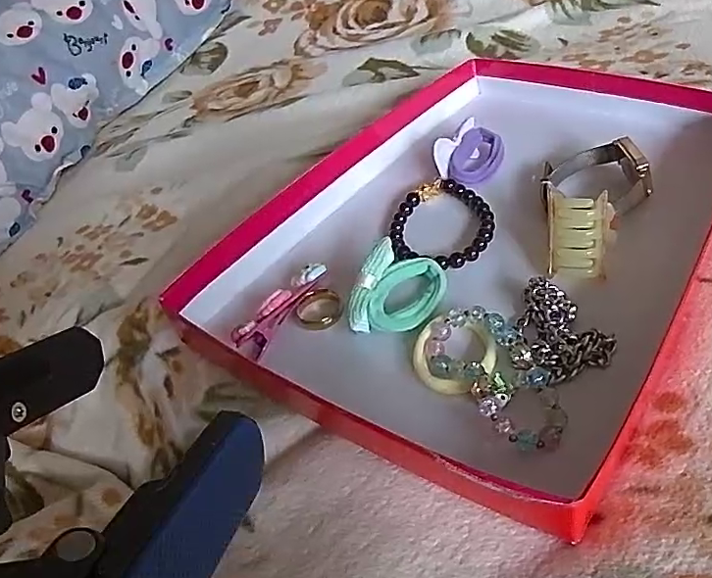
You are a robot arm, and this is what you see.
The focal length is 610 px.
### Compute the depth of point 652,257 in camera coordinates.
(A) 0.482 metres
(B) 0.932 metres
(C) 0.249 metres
C

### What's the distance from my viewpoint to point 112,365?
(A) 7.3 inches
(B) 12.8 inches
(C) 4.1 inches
B

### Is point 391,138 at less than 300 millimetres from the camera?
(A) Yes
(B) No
B

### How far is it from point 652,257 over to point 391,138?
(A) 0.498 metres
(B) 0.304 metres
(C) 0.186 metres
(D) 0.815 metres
C

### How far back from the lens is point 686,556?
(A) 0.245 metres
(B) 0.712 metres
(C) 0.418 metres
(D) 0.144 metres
D

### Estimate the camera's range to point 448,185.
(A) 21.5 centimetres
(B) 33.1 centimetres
B

